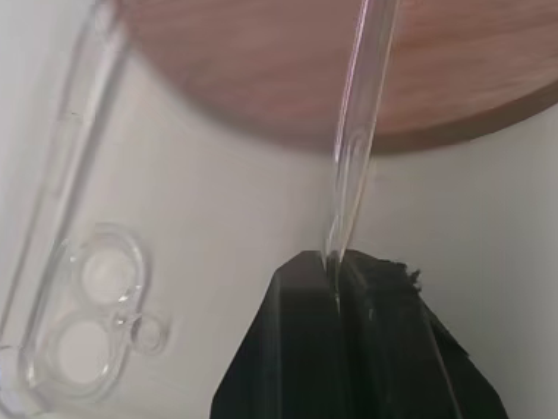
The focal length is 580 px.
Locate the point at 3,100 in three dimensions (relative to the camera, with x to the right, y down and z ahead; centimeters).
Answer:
(-7.6, -3.0, 15.9)

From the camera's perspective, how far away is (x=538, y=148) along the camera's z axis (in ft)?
0.363

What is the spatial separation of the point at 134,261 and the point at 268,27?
61mm

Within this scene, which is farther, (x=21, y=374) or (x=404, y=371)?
(x=21, y=374)

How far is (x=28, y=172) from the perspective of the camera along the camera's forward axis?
15.0 centimetres

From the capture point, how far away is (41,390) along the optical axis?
0.132 m

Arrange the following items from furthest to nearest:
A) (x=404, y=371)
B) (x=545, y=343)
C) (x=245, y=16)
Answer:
1. (x=245, y=16)
2. (x=545, y=343)
3. (x=404, y=371)

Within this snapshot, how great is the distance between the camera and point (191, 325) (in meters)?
0.125

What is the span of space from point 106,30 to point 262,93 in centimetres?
5.7

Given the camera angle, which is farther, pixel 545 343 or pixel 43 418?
pixel 43 418

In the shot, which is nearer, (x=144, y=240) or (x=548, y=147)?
(x=548, y=147)

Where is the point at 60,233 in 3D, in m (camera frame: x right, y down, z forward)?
(-0.053, 0.006, 0.141)

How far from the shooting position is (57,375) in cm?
13.2

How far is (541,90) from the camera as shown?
0.105 m

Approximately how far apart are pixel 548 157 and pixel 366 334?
63 millimetres

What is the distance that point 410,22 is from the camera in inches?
4.51

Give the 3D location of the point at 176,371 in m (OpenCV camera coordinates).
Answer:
(-0.022, 0.035, 0.123)

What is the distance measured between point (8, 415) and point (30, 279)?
0.105 feet

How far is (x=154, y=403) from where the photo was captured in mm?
123

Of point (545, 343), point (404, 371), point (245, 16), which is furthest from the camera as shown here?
point (245, 16)

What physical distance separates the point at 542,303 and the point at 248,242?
0.194 feet

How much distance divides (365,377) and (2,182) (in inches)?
4.78

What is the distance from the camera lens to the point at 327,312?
0.075 meters
